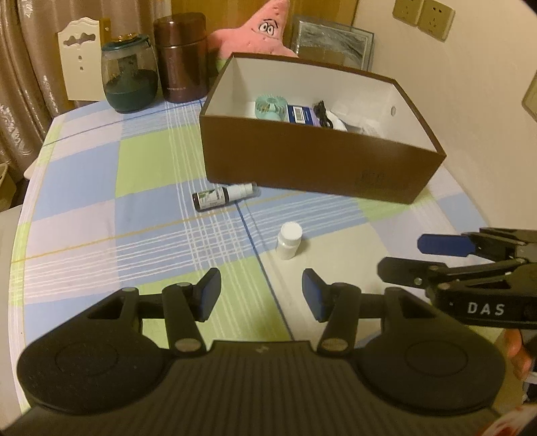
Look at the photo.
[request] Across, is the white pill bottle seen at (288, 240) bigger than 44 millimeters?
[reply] No.
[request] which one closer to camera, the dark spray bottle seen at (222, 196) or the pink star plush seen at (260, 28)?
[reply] The dark spray bottle.
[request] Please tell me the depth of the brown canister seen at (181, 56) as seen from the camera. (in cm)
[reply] 40.8 centimeters.
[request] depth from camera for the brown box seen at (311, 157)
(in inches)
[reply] 12.2 inches.
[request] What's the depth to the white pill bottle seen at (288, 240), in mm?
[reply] 271 millimeters.
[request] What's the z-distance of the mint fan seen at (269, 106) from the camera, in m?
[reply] 0.436 meters.
